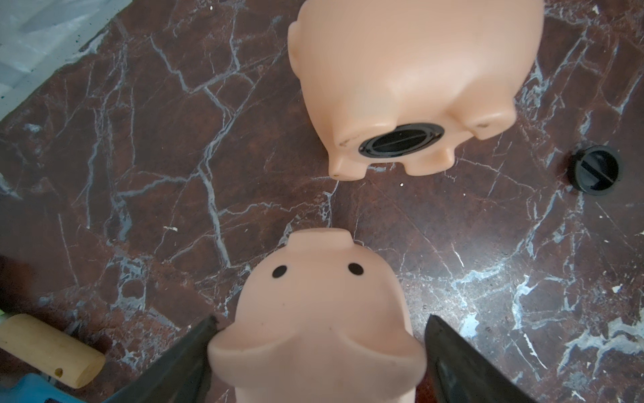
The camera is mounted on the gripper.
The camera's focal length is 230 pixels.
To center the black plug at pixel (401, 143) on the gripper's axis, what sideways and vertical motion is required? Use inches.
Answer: 1.8 in right, 2.3 in up.
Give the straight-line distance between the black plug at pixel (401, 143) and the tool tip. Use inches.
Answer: 3.8 in.
